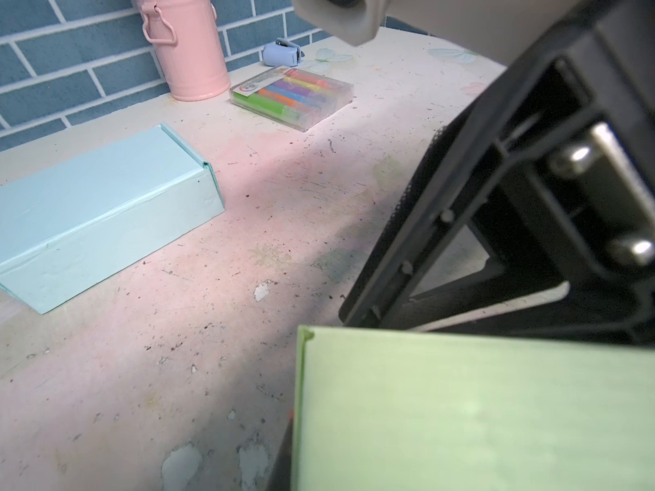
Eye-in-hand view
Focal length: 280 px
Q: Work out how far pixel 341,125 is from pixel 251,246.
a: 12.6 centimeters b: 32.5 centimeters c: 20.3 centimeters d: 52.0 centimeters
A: c: 20.3 centimeters
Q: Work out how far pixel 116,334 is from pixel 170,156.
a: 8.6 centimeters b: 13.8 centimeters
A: b: 13.8 centimeters
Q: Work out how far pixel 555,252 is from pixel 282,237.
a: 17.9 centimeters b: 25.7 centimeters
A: a: 17.9 centimeters
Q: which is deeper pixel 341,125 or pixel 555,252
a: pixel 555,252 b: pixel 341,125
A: b: pixel 341,125
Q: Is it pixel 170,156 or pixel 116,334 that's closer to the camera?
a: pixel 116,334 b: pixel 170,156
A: a: pixel 116,334
